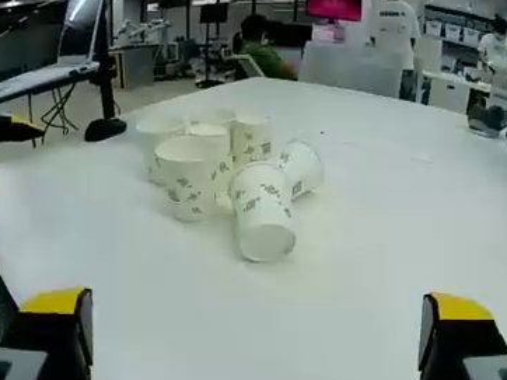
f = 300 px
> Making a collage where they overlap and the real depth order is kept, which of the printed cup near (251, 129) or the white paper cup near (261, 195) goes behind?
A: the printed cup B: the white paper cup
A
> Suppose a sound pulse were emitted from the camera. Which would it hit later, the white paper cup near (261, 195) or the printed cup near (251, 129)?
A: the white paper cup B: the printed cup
B
